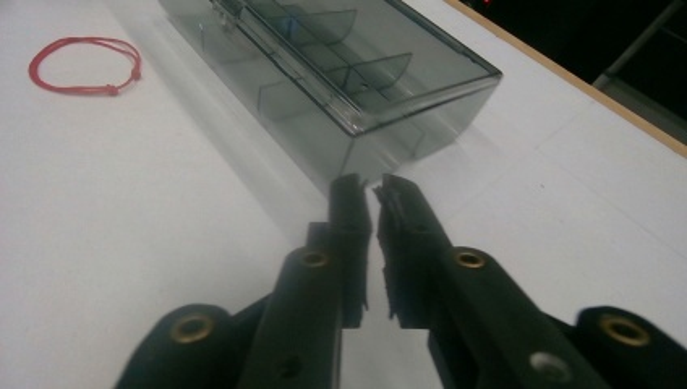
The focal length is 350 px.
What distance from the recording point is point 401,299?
3.07 inches

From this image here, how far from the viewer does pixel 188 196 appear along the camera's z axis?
150 millimetres

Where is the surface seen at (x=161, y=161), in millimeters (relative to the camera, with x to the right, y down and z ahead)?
(-82, -15, 159)

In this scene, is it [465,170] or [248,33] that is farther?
[465,170]

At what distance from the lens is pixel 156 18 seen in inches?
9.08

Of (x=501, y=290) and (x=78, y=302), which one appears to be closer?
(x=501, y=290)

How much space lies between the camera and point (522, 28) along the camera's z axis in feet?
5.036

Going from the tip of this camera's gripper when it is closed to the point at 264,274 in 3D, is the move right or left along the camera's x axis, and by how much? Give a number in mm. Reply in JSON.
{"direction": "left", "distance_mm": 39}

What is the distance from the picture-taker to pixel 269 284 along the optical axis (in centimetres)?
13.5

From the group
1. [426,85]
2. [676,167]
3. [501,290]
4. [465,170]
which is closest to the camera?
[501,290]

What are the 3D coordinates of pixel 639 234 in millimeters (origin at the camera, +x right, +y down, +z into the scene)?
(188, 25, 221)

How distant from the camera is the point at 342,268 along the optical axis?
0.070 meters

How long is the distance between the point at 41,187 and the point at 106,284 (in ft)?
0.169

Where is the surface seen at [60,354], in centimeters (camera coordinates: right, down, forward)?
(-8.4, 4.8, 10.4)

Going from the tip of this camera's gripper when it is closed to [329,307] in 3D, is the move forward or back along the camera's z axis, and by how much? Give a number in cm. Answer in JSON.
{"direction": "back", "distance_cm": 5.6}

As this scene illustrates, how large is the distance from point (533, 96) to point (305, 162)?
9.62 inches

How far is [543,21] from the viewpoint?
1.441m

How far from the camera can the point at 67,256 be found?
0.122m

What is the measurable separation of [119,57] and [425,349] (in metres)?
0.217

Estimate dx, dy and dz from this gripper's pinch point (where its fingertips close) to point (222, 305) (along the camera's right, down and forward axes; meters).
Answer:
(-0.052, 0.033, 0.013)

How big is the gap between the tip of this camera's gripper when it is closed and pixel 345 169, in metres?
0.041

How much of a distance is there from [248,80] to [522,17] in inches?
68.61

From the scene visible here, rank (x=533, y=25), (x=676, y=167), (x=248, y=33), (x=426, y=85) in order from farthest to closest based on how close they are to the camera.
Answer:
(x=533, y=25) > (x=676, y=167) > (x=426, y=85) > (x=248, y=33)

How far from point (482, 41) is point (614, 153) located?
168 millimetres

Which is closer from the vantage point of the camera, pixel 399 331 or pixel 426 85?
pixel 399 331

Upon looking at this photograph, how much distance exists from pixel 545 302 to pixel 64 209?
0.686ft

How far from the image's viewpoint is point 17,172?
0.137 m
